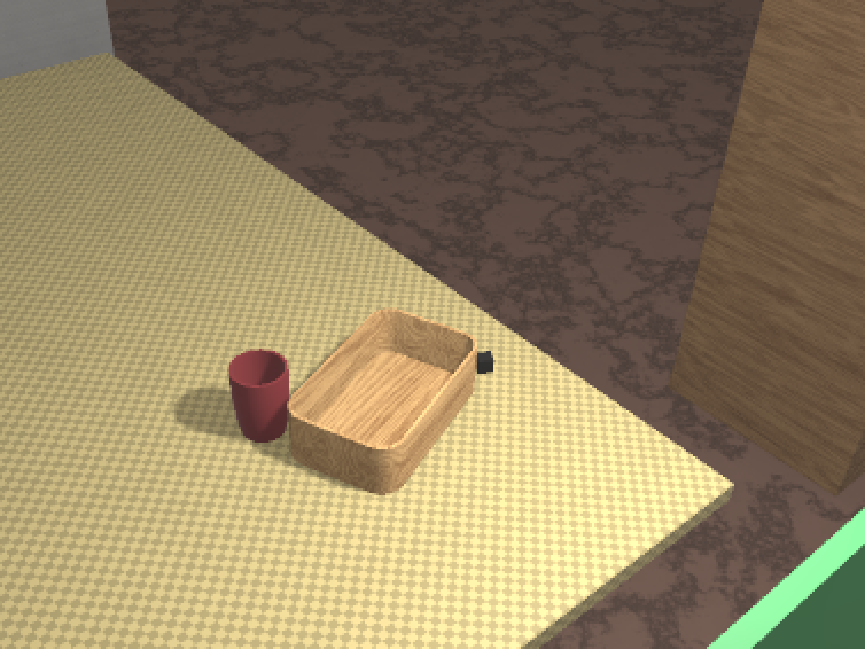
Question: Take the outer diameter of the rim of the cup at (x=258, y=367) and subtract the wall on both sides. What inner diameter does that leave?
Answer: ~5.8 centimetres

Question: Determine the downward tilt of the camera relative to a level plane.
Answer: ~37°

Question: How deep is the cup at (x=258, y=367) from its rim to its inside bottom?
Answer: ~8.7 centimetres

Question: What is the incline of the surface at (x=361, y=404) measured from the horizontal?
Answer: ~0°

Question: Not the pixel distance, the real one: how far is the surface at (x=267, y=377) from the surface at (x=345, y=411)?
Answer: ~10.2 centimetres

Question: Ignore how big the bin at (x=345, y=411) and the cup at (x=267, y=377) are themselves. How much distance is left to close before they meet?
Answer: ~1.1 centimetres

